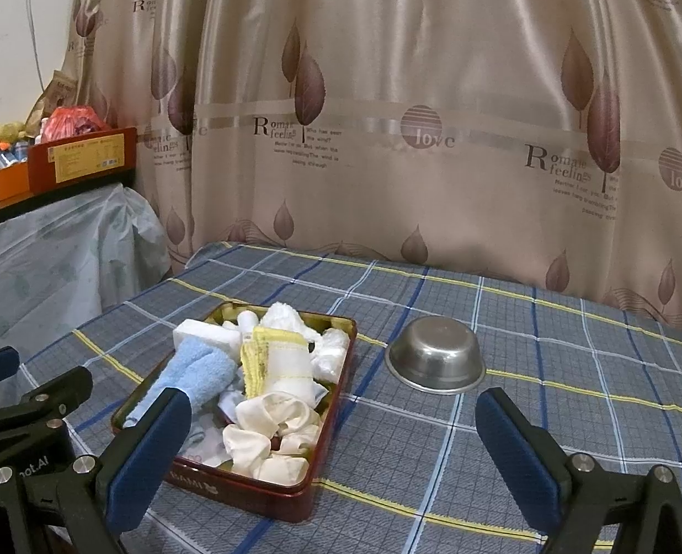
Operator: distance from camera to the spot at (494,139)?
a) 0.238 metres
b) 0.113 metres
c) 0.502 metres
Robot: c
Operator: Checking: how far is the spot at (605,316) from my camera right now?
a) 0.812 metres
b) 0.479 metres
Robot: b
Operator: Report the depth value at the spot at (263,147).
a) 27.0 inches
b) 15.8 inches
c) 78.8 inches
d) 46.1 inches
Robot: a
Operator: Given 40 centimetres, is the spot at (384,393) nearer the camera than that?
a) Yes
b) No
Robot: a
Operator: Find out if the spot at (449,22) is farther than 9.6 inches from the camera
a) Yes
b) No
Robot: a
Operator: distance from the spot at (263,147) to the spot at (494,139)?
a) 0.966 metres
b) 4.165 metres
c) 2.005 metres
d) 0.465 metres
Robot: d
